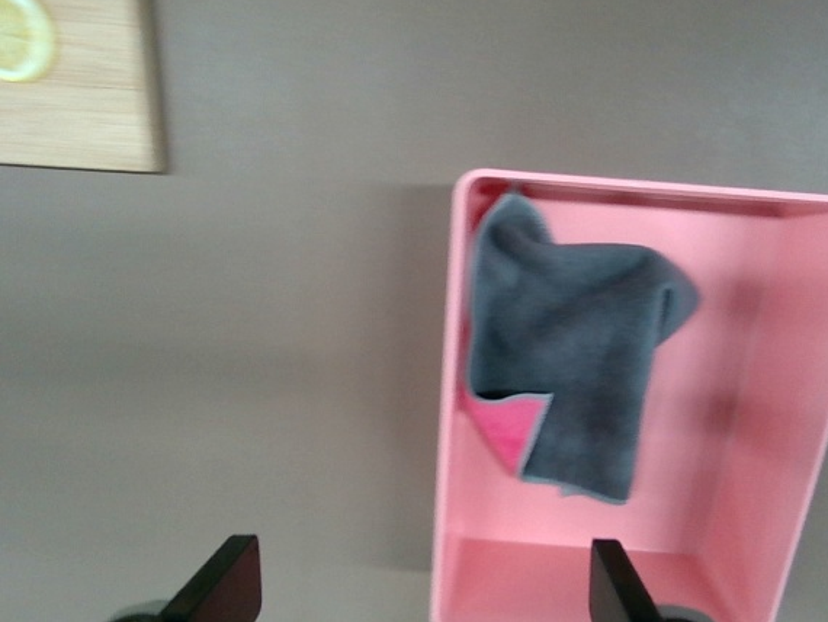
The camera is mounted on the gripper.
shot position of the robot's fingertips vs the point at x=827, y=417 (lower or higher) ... lower
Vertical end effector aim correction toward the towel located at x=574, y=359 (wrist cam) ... up
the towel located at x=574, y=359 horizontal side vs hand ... right
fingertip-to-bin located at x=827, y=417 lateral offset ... right 23.6 cm
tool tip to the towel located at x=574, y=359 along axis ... 26.2 cm
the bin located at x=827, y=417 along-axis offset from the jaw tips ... 18.2 cm
